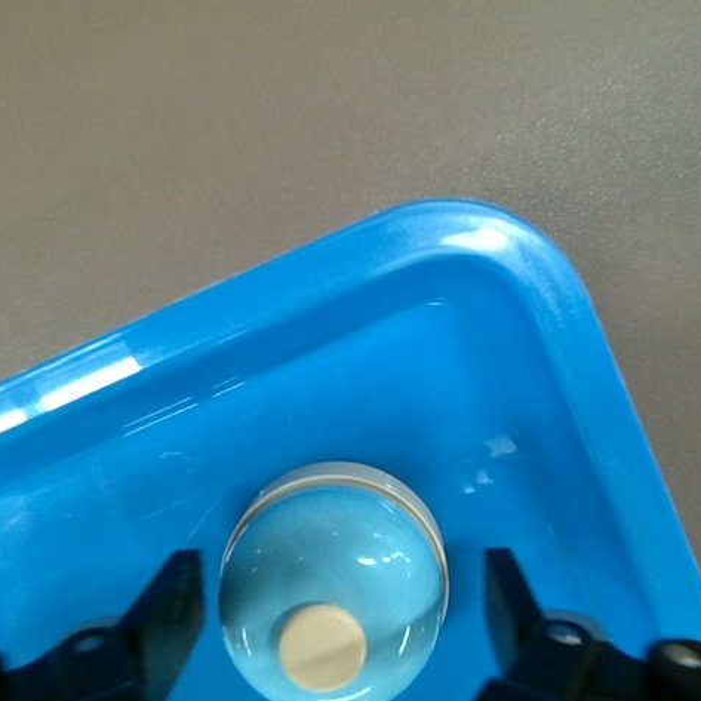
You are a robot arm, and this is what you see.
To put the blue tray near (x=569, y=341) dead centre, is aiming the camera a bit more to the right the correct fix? yes
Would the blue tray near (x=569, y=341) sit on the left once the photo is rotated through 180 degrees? yes
